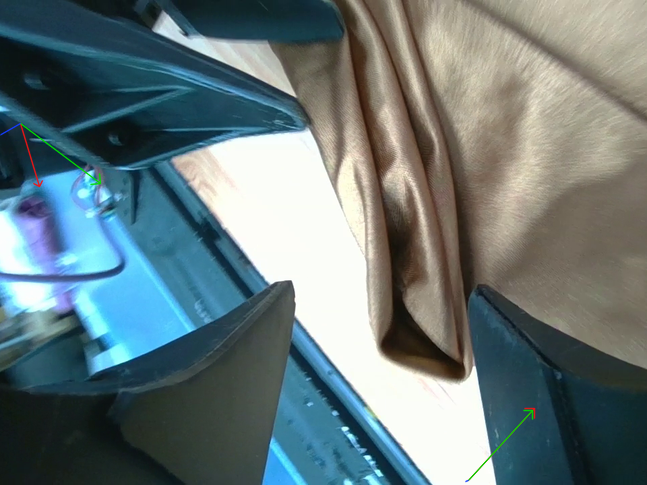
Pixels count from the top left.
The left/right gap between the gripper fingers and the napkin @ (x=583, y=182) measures 6 centimetres to the right.
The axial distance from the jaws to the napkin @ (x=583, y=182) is 2 centimetres.
